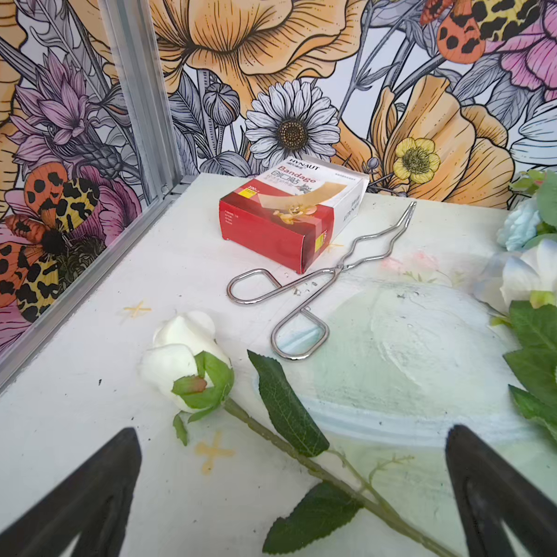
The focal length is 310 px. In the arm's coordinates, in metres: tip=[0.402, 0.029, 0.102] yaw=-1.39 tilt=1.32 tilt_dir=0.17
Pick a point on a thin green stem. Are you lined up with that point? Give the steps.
Thin green stem: at (233, 409)
Going straight down, the gripper lands at: (291, 528)
Error right in the picture ≈ -0.038 m
Error up in the picture ≈ 0.060 m
Picture right, in the arm's axes = (cos(yaw), sin(yaw)) = (cos(-1.39), sin(-1.39)) = (0.180, -0.984)
Picture up, in the arm's axes = (-sin(yaw), cos(yaw)) = (0.984, 0.180)
Move = error right × picture right + error up × picture up = -0.038 × (0.180, -0.984) + 0.060 × (0.984, 0.180) = (0.052, 0.048) m
New position = tip + move = (0.402, 0.029) + (0.052, 0.048) = (0.454, 0.077) m
Distance to move = √(0.052² + 0.048²) = 0.071 m
Lined up (within 0.02 m)? 0.071 ≥ 0.02, so no
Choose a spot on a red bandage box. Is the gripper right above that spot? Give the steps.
Red bandage box: at (286, 213)
Going straight down, the gripper lands at: (291, 528)
Error right in the picture ≈ -0.008 m
Error up in the picture ≈ 0.212 m
Picture right, in the arm's axes = (cos(yaw), sin(yaw)) = (cos(-1.39), sin(-1.39)) = (0.180, -0.984)
Picture up, in the arm's axes = (-sin(yaw), cos(yaw)) = (0.984, 0.180)
Move = error right × picture right + error up × picture up = -0.008 × (0.180, -0.984) + 0.212 × (0.984, 0.180) = (0.207, 0.046) m
New position = tip + move = (0.402, 0.029) + (0.207, 0.046) = (0.609, 0.075) m
Distance to move = √(0.207² + 0.046²) = 0.212 m
Lined up (within 0.02 m)? 0.212 ≥ 0.02, so no
